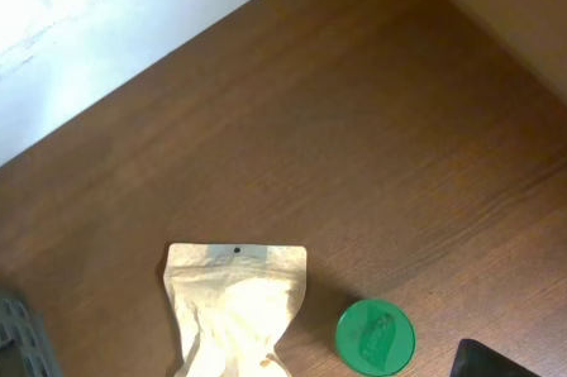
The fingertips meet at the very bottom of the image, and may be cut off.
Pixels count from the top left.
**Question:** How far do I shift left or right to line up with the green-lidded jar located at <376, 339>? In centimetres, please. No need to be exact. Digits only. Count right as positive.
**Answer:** 11

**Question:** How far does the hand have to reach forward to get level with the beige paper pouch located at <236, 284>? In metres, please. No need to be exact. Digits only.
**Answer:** 0.29

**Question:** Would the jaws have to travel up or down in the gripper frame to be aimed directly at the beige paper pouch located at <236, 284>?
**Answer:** down

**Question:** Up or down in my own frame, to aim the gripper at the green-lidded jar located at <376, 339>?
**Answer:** down

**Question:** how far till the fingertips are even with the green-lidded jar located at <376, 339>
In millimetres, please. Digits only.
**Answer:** 200

